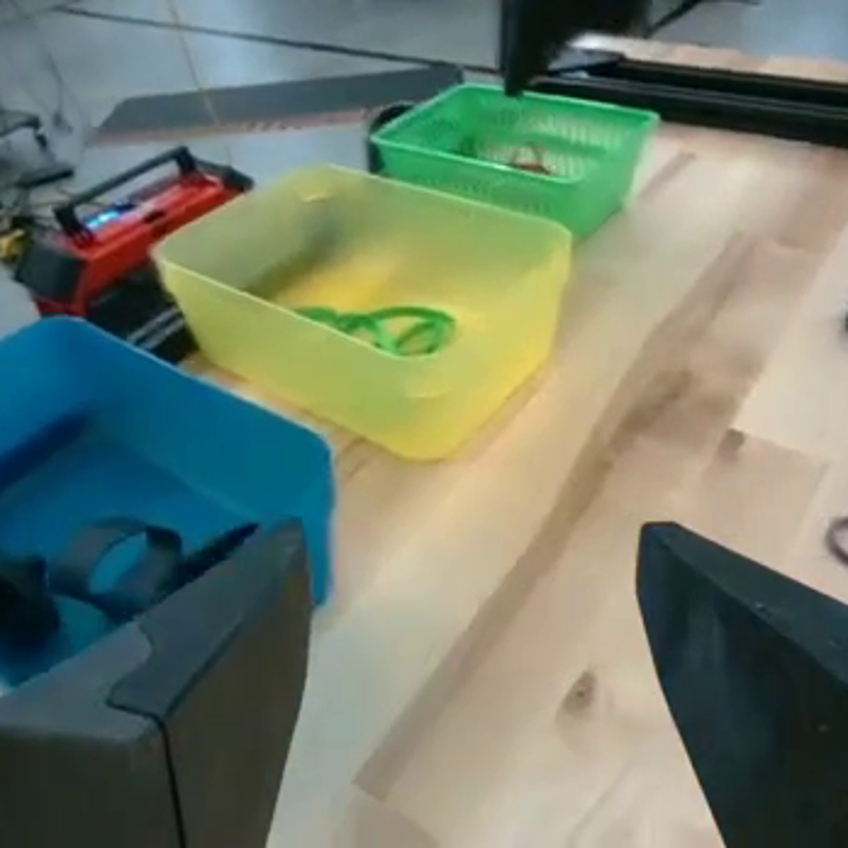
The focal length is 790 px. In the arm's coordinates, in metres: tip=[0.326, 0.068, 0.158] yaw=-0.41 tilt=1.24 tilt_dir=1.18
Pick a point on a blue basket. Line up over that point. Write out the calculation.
Blue basket: at (62, 495)
Spot straight below the gripper: below the image
Offset right in the image ~ -0.182 m
Offset up in the image ~ 0.187 m
Image right, in the arm's axes = (cos(yaw), sin(yaw)) = (cos(-0.41), sin(-0.41)) = (0.917, -0.399)
Image up, in the arm's axes = (-sin(yaw), cos(yaw)) = (0.399, 0.917)
Move = offset right * image right + offset up * image up = -0.182 * (0.917, -0.399) + 0.187 * (0.399, 0.917) = (-0.092, 0.244) m
Target = tip + move = (0.326, 0.068) + (-0.092, 0.244) = (0.234, 0.312) m
Distance to move = sqrt((-0.092)**2 + 0.244**2) = 0.261 m
Lined up already (within 0.02 m)? 0.261 >= 0.02, so no
